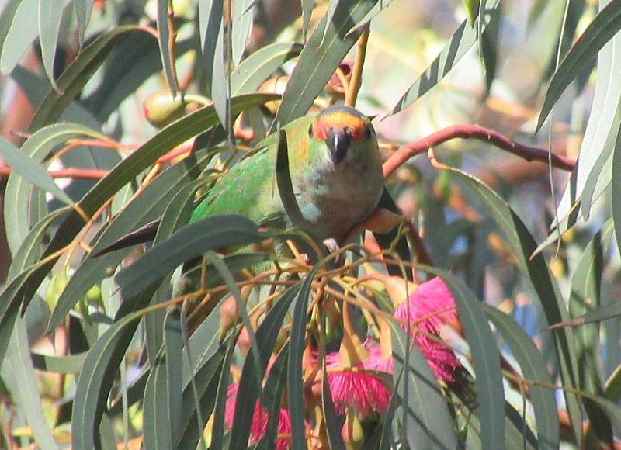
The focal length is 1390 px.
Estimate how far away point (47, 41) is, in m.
0.66
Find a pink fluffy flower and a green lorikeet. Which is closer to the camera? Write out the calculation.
Pink fluffy flower: at (430, 323), depth ≈ 62.1 cm
Green lorikeet: at (313, 178), depth ≈ 76.6 cm
Compare the depths: 62.1 < 76.6
Answer: pink fluffy flower
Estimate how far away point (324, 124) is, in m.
0.75
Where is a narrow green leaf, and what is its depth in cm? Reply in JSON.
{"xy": [539, 285], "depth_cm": 68.3}
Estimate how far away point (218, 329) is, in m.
0.66
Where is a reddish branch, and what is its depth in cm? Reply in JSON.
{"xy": [478, 136], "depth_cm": 69.5}
